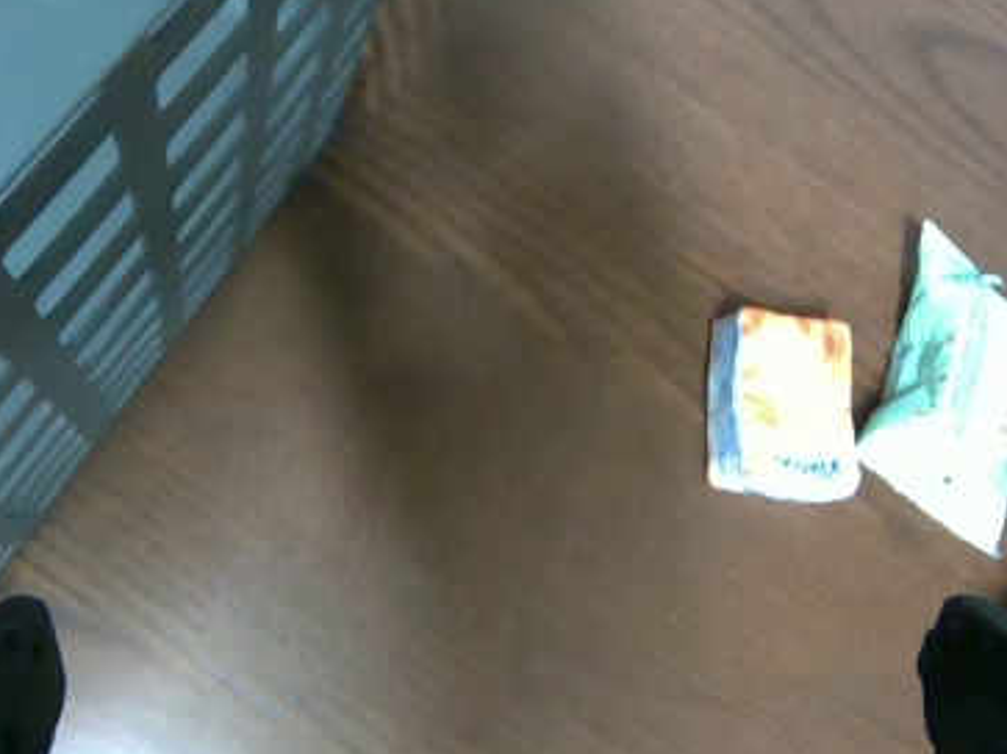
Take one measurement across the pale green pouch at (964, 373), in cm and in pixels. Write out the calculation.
Actual size: about 10.9 cm
Opposite edges: (923, 512), (994, 278)
Size in the image = sqrt((994 - 923)^2 + (512 - 278)^2) = 245 px
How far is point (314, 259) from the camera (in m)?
0.36
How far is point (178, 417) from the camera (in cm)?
33.6
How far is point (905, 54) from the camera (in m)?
0.47
